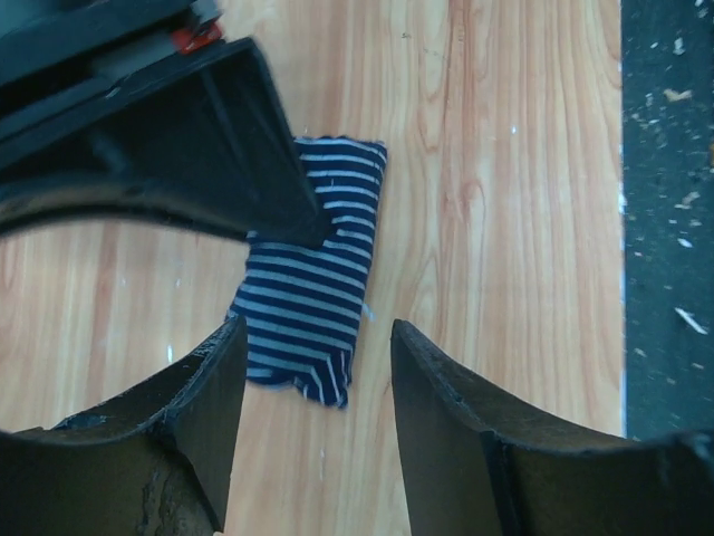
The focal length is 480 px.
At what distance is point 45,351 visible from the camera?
11.30 inches

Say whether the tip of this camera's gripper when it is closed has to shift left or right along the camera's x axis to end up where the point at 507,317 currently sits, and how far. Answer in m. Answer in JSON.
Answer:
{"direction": "right", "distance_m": 0.072}

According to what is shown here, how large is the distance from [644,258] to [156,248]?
0.785 feet

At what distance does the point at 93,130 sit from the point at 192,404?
0.093 meters

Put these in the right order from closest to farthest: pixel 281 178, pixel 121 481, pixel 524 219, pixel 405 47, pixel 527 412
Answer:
pixel 121 481 < pixel 527 412 < pixel 281 178 < pixel 524 219 < pixel 405 47

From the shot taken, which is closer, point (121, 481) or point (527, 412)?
point (121, 481)

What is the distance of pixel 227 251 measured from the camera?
0.250 metres

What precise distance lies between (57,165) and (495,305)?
0.163 metres

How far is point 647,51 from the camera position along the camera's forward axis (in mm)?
213

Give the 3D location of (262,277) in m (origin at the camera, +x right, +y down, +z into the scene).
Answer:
(-0.039, 0.004, 0.194)

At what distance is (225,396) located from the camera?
0.353ft

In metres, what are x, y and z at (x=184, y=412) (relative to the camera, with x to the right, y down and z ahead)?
(-0.028, 0.024, 0.077)

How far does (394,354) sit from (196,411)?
7.0cm

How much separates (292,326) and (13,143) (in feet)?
0.365

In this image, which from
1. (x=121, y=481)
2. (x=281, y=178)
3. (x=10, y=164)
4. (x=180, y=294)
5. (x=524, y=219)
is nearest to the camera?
(x=121, y=481)

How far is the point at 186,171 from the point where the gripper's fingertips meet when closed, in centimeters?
6.8

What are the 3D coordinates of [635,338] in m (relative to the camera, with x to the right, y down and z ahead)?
(0.111, 0.028, 0.199)

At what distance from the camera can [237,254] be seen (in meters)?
0.248

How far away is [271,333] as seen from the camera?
190mm

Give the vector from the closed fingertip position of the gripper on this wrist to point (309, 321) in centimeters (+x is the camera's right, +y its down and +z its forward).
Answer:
(-0.8, 0.2, 4.4)

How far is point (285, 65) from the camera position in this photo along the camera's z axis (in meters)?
0.254

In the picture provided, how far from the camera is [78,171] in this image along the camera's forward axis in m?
0.132

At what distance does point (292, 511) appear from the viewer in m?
0.217

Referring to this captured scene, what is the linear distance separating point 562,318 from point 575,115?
0.082 m

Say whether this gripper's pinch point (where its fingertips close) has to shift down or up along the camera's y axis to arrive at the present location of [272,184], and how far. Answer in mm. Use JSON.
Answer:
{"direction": "up", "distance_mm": 50}

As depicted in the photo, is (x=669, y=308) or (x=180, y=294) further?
(x=180, y=294)
